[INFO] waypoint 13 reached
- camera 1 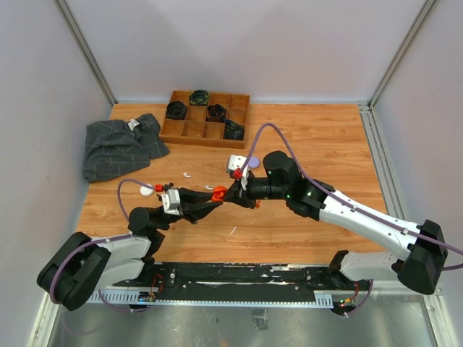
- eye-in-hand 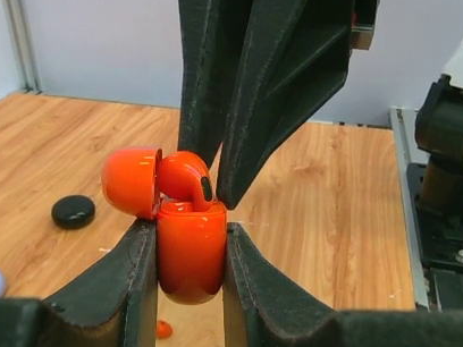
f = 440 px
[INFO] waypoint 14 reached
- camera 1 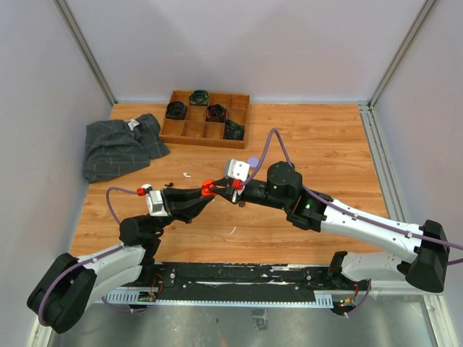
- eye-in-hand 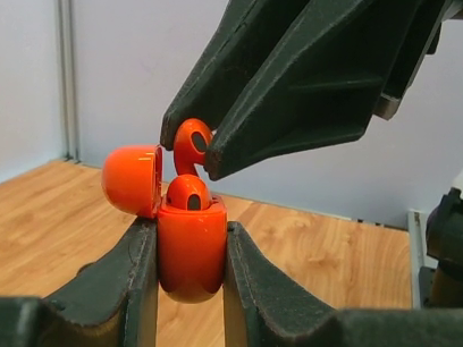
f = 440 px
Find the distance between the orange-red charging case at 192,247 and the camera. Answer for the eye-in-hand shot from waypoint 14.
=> 118 millimeters
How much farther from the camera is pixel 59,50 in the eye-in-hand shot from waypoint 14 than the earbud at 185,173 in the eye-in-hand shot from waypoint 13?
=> 805 millimeters
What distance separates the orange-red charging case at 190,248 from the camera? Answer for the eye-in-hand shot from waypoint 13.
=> 118 millimeters
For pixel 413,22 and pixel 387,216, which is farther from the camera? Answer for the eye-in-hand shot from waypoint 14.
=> pixel 387,216
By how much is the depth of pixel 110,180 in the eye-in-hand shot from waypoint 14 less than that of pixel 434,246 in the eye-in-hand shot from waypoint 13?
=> 338 millimeters
